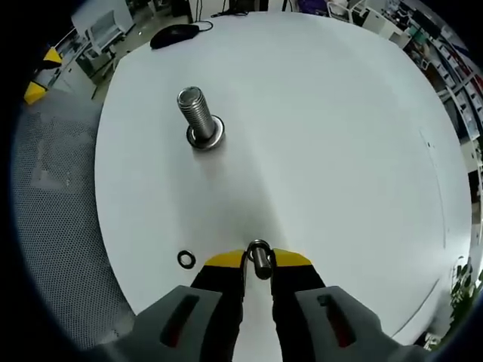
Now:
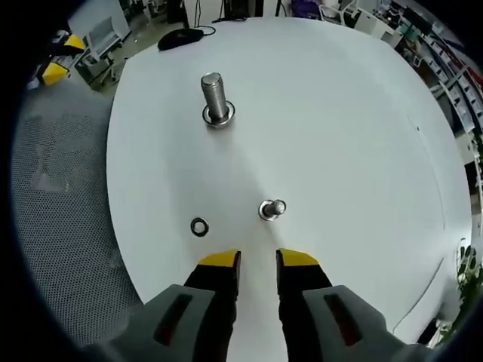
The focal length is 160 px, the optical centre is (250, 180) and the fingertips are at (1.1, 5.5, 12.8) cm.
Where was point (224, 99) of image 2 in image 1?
[210, 118]
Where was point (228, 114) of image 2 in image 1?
[215, 134]
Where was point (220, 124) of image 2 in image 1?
[207, 146]
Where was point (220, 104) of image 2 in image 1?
[205, 124]
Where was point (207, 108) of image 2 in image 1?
[191, 129]
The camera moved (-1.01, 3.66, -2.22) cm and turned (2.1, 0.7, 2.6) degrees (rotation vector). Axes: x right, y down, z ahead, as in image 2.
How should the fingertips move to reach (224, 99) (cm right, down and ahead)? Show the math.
In image 1: (210, 118)
Lens distortion: too large to triangulate
Depth by eye ≈ 14.2 cm
Right of the camera ≈ -2.6 cm
Down from the camera ≈ -8.0 cm
Offset = (right, down, depth) − fingertips = (-2.6, -8.0, 14.2) − (1.1, 5.5, 12.8) = (-3.7, -13.5, 1.4) cm
Between the fingers? no
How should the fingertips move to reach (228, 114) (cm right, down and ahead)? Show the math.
In image 1: (215, 134)
Lens distortion: too large to triangulate
Depth by eye ≈ 16.2 cm
Right of the camera ≈ -2.4 cm
Down from the camera ≈ -7.3 cm
Offset = (right, down, depth) − fingertips = (-2.4, -7.3, 16.2) − (1.1, 5.5, 12.8) = (-3.5, -12.8, 3.4) cm
Between the fingers? no
